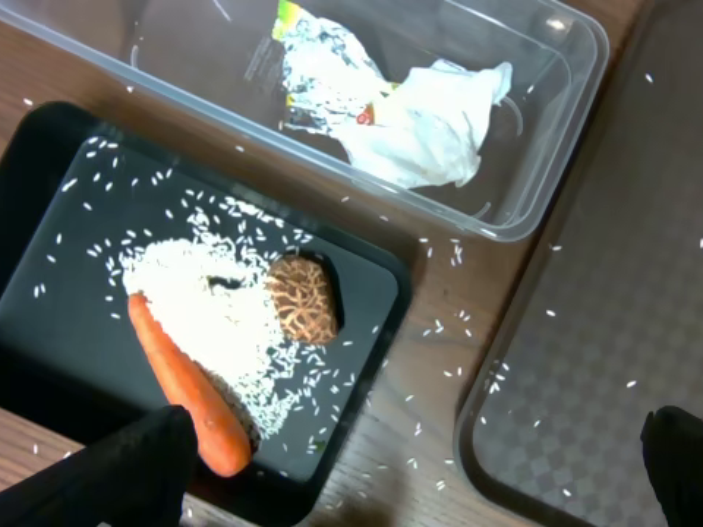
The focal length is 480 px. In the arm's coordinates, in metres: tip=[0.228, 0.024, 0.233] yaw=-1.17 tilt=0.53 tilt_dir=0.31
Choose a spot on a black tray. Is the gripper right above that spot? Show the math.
Black tray: at (50, 360)
Going straight down, the gripper lands at: (404, 335)
Offset right in the image ≈ -0.247 m
Offset up in the image ≈ -0.020 m
Image right, in the arm's axes = (cos(yaw), sin(yaw)) = (cos(-1.17), sin(-1.17)) = (0.390, -0.921)
Image up, in the arm's axes = (-sin(yaw), cos(yaw)) = (0.921, 0.390)
Move = offset right · image right + offset up · image up = -0.247 · (0.390, -0.921) + (-0.020) · (0.921, 0.390) = (-0.115, 0.220) m
New position = tip + move = (0.228, 0.024) + (-0.115, 0.220) = (0.113, 0.244) m
Length of the move = √((-0.115)² + 0.220²) = 0.248 m
Lined up (within 0.02 m)? 0.248 ≥ 0.02, so no
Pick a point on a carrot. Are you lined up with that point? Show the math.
Carrot: at (191, 393)
Going straight down, the gripper lands at: (404, 335)
Offset right in the image ≈ -0.140 m
Offset up in the image ≈ -0.037 m
Image right, in the arm's axes = (cos(yaw), sin(yaw)) = (cos(-1.17), sin(-1.17)) = (0.390, -0.921)
Image up, in the arm's axes = (-sin(yaw), cos(yaw)) = (0.921, 0.390)
Move = offset right · image right + offset up · image up = -0.140 · (0.390, -0.921) + (-0.037) · (0.921, 0.390) = (-0.089, 0.115) m
New position = tip + move = (0.228, 0.024) + (-0.089, 0.115) = (0.139, 0.139) m
Length of the move = √((-0.089)² + 0.115²) = 0.145 m
Lined up (within 0.02 m)? 0.145 ≥ 0.02, so no
